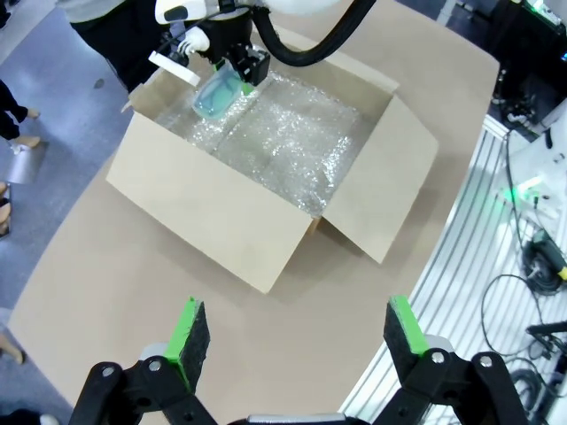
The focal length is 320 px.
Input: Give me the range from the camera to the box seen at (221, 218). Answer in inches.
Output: About 17.6 inches.
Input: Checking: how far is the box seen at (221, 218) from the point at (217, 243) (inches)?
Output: About 1.4 inches.
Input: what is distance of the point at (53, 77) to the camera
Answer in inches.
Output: About 68.0 inches.
